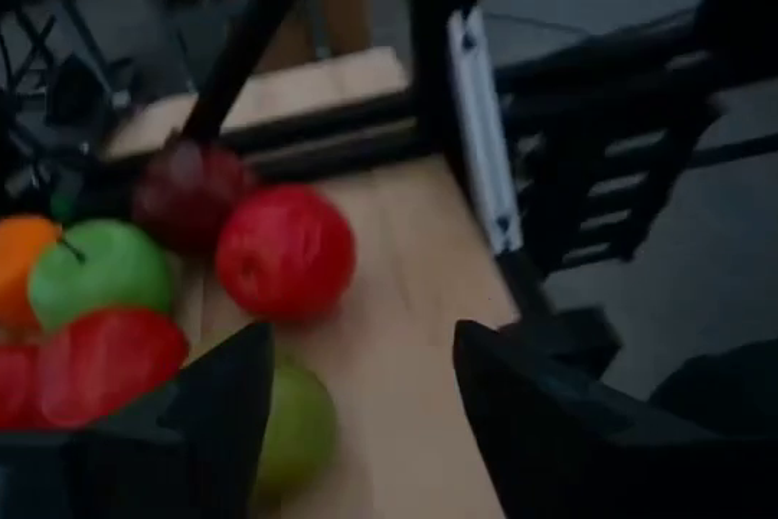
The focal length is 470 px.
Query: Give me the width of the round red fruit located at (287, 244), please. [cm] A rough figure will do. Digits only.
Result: 8
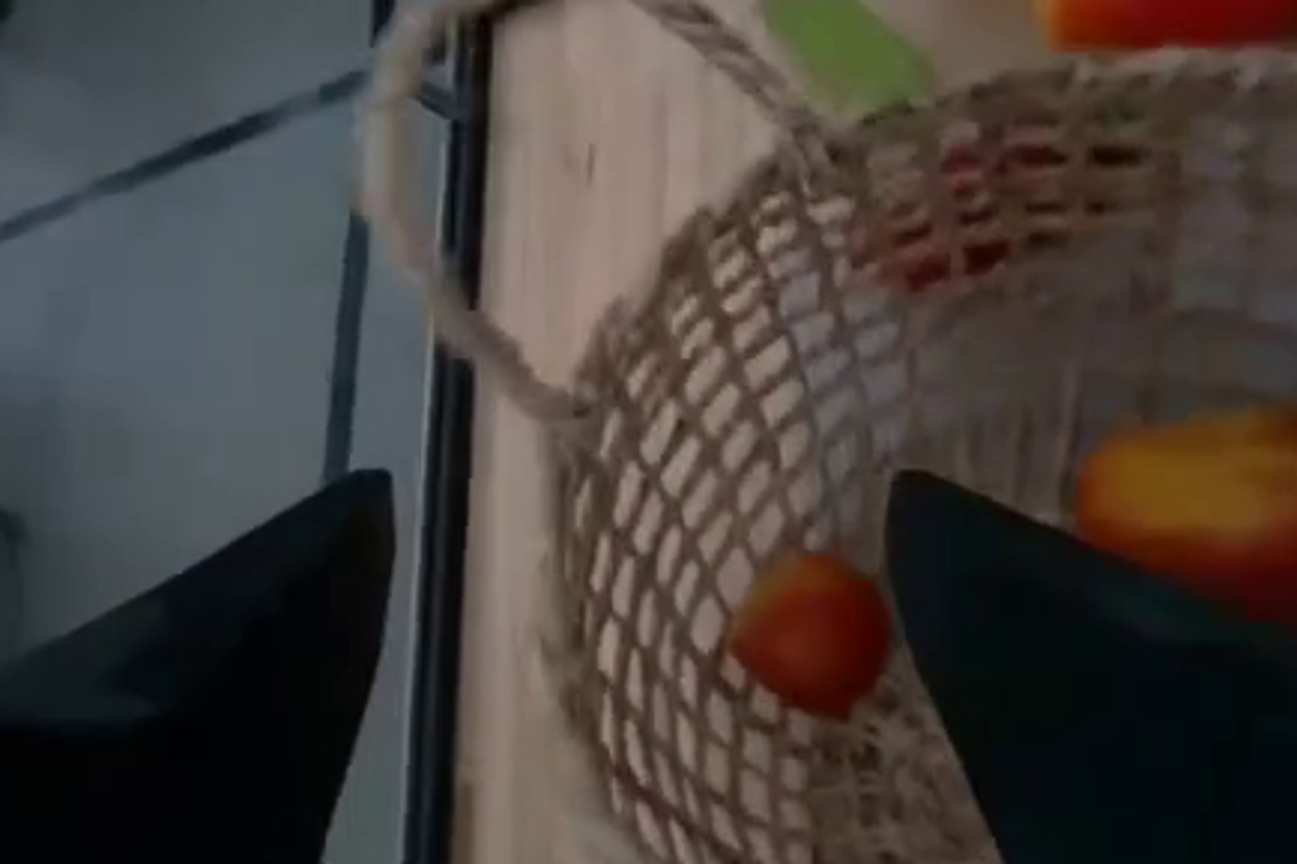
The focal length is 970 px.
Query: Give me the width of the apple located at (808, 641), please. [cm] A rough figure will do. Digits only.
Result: 5
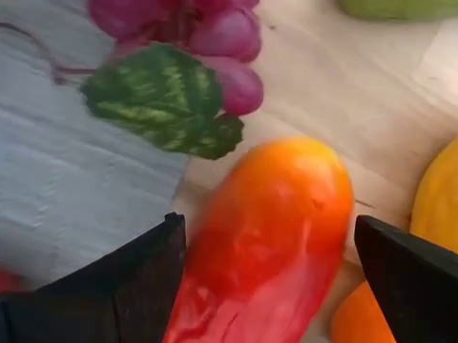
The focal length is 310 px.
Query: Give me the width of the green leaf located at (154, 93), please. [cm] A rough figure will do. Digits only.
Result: 3
